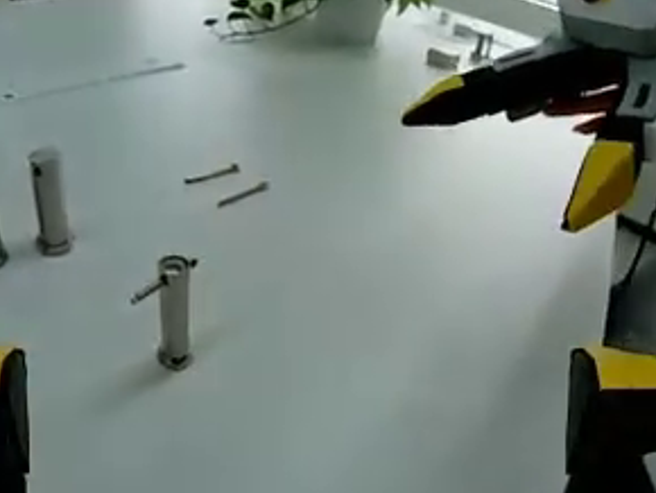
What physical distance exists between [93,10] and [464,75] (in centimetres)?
84.6

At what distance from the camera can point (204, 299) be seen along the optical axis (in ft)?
0.911

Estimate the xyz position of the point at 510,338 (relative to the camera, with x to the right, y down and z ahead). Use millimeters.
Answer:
(121, 65, 302)

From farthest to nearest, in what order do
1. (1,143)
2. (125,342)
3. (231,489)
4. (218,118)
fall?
(218,118)
(1,143)
(125,342)
(231,489)

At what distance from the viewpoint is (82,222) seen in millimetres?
302

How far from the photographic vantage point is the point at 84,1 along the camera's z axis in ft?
2.853

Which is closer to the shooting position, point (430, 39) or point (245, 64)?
point (245, 64)

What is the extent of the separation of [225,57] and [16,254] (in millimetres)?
505

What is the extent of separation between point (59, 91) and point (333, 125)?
0.321 metres

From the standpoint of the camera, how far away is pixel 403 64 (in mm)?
841

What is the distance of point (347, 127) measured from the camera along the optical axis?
53.2 cm

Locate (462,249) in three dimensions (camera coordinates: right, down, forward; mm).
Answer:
(108, 5, 376)

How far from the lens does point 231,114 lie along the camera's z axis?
503 mm

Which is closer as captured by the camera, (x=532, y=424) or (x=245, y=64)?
(x=532, y=424)

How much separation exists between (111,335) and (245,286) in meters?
0.090

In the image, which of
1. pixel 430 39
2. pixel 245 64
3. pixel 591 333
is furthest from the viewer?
pixel 430 39

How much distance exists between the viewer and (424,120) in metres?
0.296

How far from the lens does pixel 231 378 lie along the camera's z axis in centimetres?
23.8

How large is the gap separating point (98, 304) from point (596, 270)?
0.394 meters

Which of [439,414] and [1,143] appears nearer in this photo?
[439,414]

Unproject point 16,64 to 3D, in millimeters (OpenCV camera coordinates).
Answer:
(-415, -225, 505)

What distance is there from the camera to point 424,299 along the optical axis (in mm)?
320

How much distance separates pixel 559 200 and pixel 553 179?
0.185 ft
